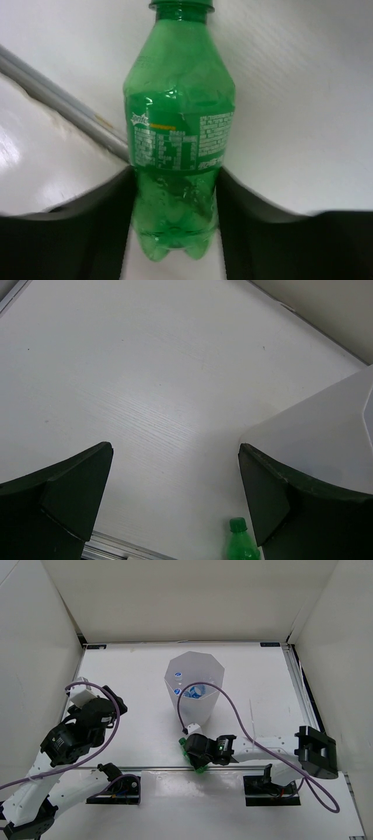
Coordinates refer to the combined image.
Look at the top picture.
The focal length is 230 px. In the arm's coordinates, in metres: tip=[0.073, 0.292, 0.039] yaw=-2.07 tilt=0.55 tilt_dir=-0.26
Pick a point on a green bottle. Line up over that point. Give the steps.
Green bottle: at (178, 134)
Where the gripper would land: (176, 169)
Offset right in the image ≈ 0.006 m
Offset up in the image ≈ 0.035 m
Image right, in the arm's axes = (cos(yaw), sin(yaw)) = (cos(-2.07), sin(-2.07)) = (-0.479, -0.878)
Image up, in the arm's axes = (-sin(yaw), cos(yaw)) = (0.878, -0.479)
Move = offset right × image right + offset up × image up = 0.006 × (-0.479, -0.878) + 0.035 × (0.878, -0.479) = (0.028, -0.022) m
New position = tip + move = (0.073, 0.292) + (0.028, -0.022) = (0.101, 0.270) m
Distance to move = √(0.028² + (-0.022)²) = 0.036 m
Already lined up (within 0.02 m)? 0.036 ≥ 0.02, so no
